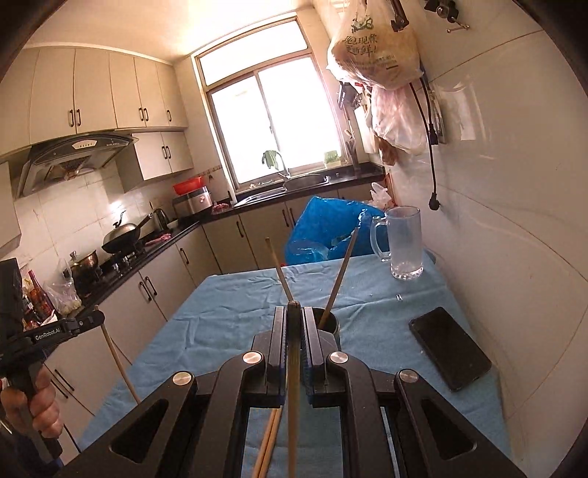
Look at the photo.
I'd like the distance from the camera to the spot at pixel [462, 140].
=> 343 millimeters or so.
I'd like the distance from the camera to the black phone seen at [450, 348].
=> 257 millimeters or so.
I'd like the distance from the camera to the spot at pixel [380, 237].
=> 691 millimeters or so.
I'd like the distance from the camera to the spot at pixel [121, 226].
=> 1185 millimeters or so.
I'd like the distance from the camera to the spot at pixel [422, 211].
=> 769 millimeters or so.
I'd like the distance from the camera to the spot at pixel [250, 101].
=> 1810 millimeters or so.
